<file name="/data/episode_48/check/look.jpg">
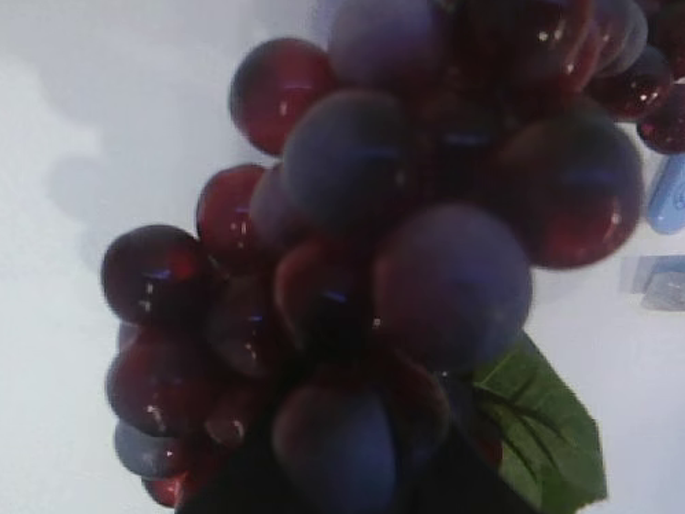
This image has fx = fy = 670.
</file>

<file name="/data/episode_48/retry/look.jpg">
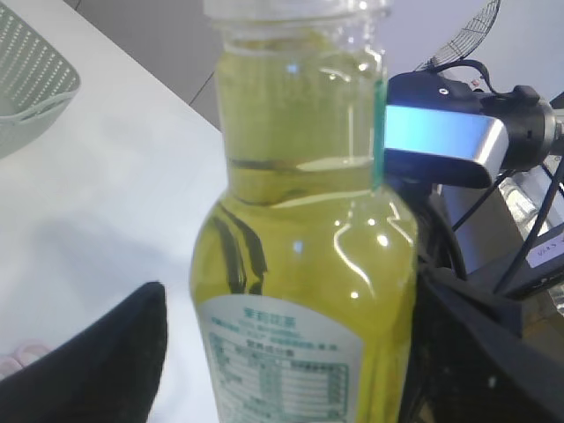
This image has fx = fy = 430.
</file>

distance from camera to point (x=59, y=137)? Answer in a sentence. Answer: That's 0.523 m.
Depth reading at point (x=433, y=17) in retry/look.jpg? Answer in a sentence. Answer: Its depth is about 0.789 m.
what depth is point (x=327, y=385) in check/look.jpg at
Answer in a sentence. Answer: It's roughly 0.080 m from the lens.
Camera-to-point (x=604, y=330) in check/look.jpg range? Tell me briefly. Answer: Roughly 0.244 m from the viewpoint.
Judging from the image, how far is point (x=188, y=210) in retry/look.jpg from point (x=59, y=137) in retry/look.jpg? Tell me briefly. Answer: Around 0.178 m.
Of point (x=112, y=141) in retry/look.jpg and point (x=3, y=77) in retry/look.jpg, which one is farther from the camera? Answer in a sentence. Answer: I'd go with point (x=112, y=141) in retry/look.jpg.
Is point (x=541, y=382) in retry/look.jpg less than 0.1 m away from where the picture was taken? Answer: yes
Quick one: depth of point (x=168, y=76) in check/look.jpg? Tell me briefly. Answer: 0.175 m, roughly.
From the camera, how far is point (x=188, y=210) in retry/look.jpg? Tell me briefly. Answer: 0.591 m from the camera.
